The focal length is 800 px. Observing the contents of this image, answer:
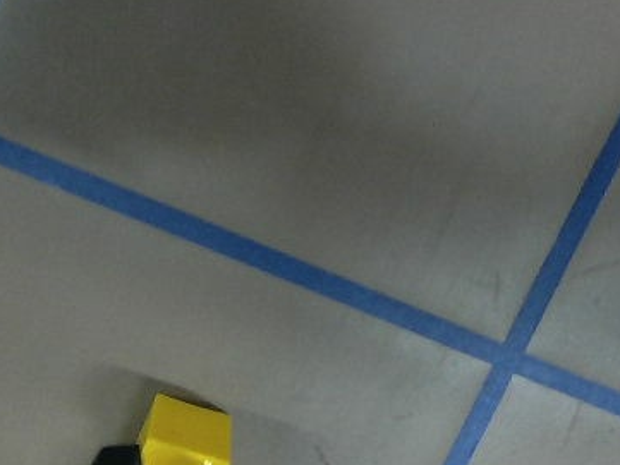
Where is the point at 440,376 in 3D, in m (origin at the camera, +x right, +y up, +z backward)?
(0.053, -0.059, -0.330)

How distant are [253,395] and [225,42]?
13.8 centimetres

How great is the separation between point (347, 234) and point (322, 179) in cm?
2.4

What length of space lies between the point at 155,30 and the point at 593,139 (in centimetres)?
17.5

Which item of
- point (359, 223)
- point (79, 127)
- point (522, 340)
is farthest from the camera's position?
point (522, 340)

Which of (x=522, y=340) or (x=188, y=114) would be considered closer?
(x=188, y=114)

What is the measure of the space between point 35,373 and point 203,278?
72 millimetres

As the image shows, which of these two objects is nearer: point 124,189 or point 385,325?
point 124,189

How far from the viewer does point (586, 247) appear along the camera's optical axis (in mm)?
324

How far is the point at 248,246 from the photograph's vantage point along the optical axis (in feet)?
1.003

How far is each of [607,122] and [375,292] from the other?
0.375 feet

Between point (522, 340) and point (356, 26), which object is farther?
point (522, 340)

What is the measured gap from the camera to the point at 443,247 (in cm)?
31.6

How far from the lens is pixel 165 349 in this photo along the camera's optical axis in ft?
1.024

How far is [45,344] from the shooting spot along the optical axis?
30.5 centimetres

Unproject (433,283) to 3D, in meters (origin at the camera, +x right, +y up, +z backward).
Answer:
(0.049, -0.020, -0.319)

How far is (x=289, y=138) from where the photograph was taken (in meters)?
0.298

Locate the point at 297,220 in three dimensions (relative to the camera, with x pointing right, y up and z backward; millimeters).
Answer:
(-5, 5, -306)

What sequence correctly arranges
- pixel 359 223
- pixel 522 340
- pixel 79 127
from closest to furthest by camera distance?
pixel 79 127 < pixel 359 223 < pixel 522 340

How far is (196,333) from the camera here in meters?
0.312

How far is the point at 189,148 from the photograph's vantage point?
0.294m

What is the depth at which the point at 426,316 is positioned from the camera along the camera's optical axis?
0.322 metres

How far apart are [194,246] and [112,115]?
57mm
